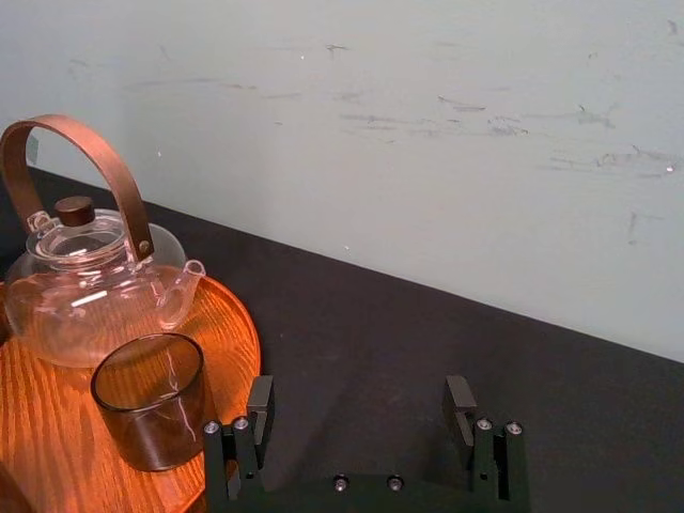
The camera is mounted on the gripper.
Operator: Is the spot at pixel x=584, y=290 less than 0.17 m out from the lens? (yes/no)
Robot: no
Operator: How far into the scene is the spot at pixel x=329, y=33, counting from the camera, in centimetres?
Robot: 37.8 cm, roughly.
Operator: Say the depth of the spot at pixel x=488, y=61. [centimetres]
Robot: Roughly 32.4 cm.
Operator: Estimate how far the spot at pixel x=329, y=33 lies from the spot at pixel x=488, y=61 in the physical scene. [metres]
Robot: Around 0.146 m.
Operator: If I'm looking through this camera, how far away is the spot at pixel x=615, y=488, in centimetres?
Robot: The spot at pixel x=615, y=488 sits about 25.8 cm away.
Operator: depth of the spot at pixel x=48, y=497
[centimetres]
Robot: The camera is 25.0 cm from the spot at pixel x=48, y=497.
